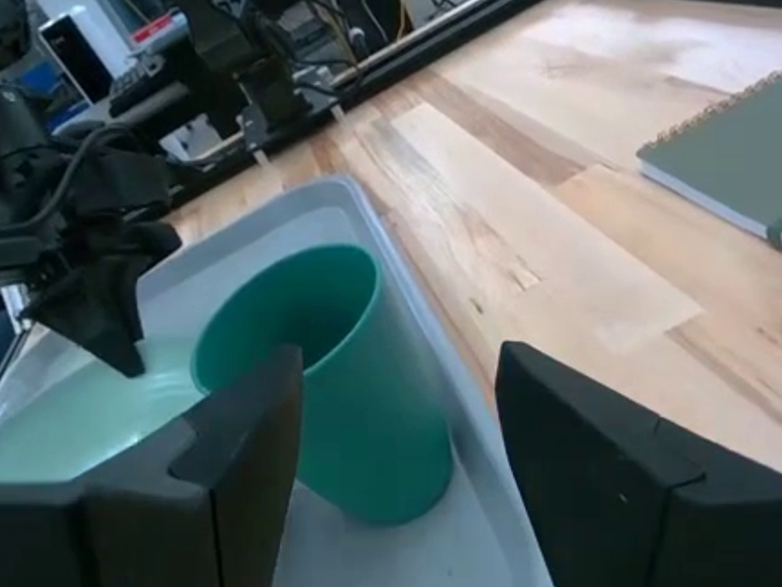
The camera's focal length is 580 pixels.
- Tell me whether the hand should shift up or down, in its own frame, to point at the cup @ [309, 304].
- down
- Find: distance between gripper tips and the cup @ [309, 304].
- around 15.5 centimetres
